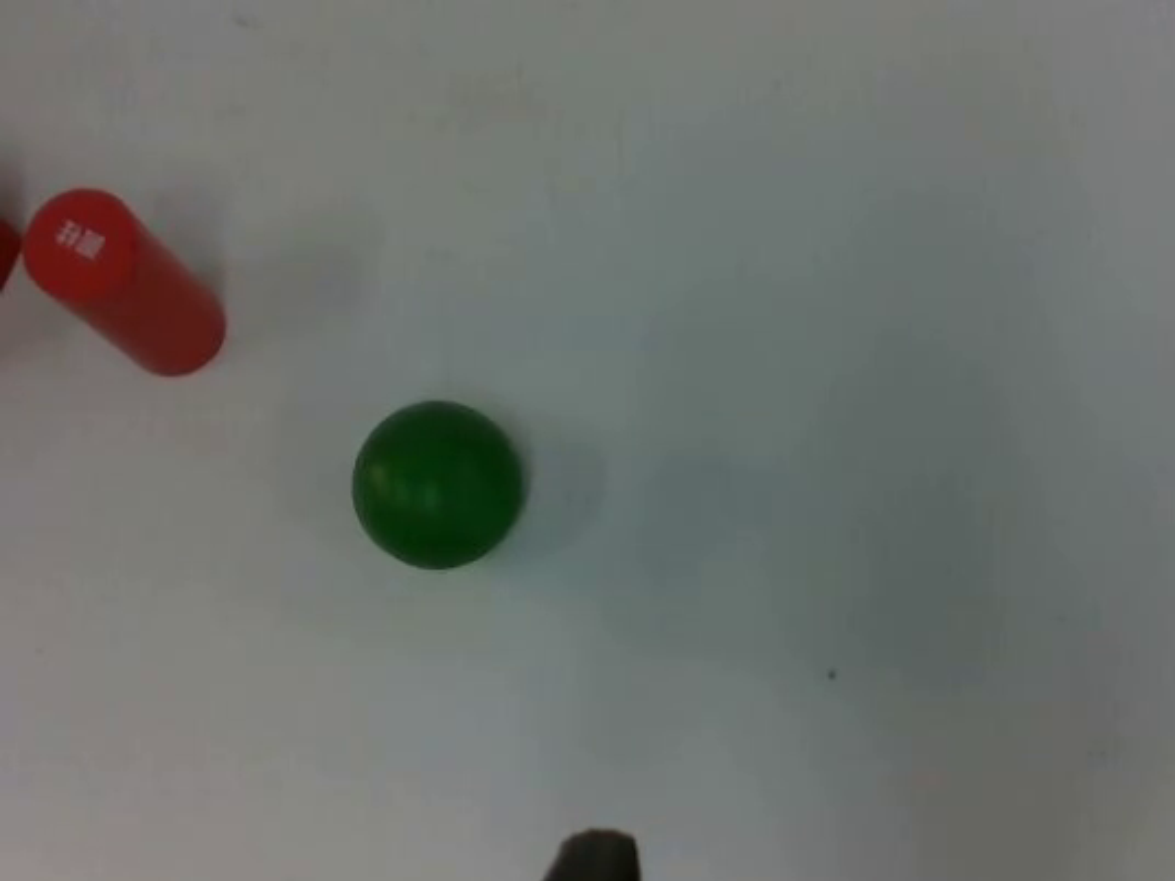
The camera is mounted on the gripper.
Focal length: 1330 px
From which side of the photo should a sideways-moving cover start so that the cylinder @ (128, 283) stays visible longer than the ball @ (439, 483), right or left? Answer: right
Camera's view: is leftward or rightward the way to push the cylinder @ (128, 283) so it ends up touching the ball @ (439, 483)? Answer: rightward
